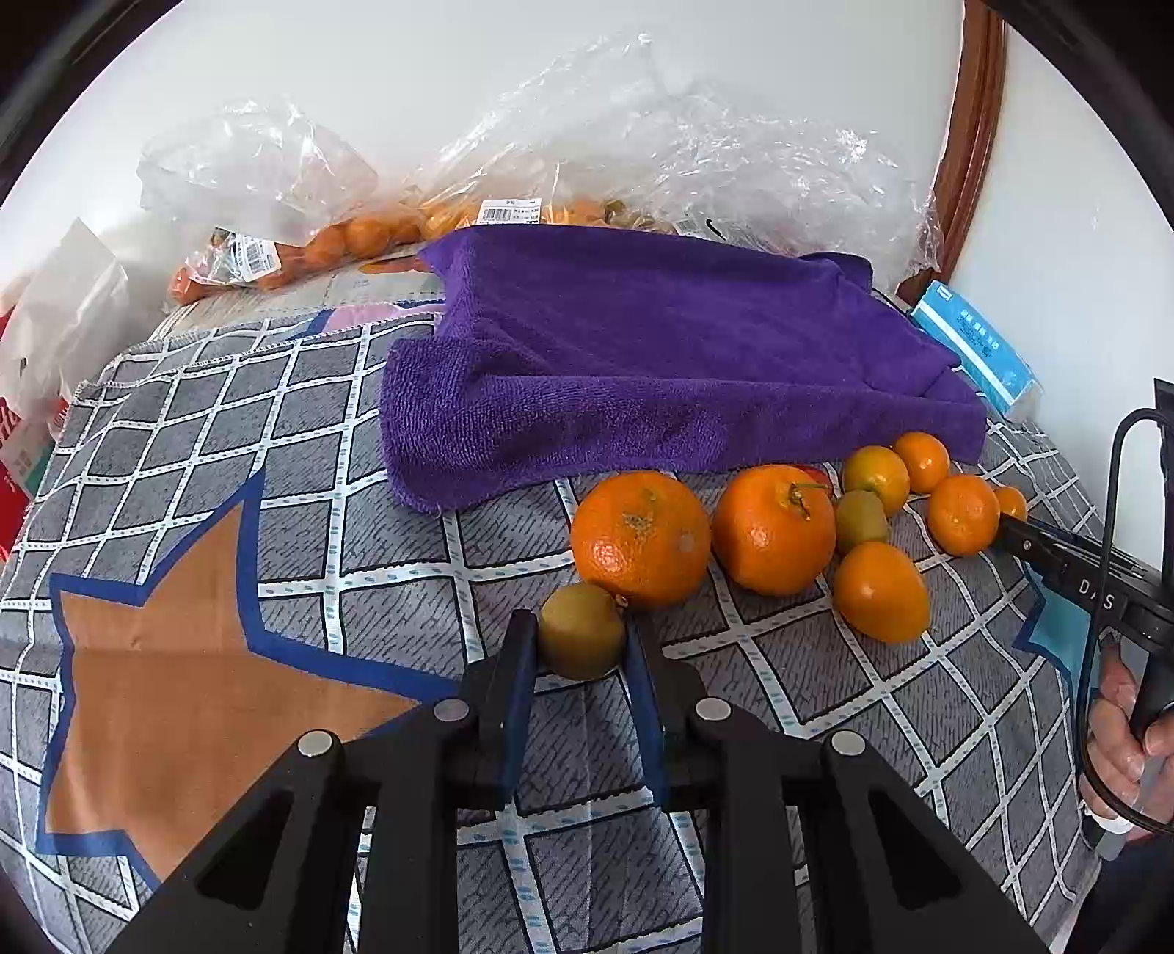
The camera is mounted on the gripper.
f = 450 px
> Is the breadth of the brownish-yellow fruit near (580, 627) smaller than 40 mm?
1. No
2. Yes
2.
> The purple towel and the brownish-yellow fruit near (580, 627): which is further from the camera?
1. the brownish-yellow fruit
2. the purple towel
2.
